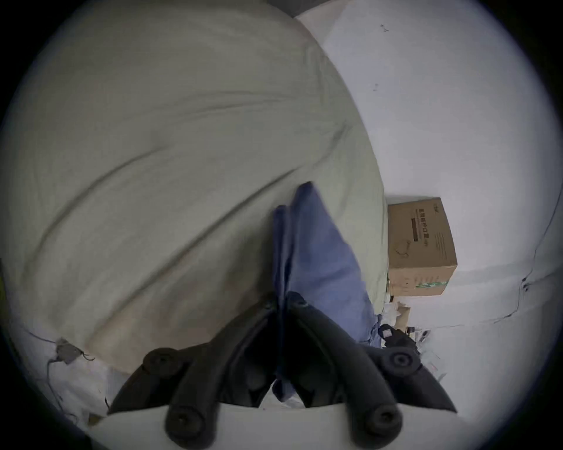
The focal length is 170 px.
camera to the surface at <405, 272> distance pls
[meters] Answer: 0.848 m
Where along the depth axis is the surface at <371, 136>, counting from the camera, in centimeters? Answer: 87.0 cm
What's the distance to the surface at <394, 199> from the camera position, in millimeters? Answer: 1154 mm
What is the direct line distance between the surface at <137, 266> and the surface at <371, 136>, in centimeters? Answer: 119.5 cm
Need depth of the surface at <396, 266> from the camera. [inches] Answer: 34.4 in
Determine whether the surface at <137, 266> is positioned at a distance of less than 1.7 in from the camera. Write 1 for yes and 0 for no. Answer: 0
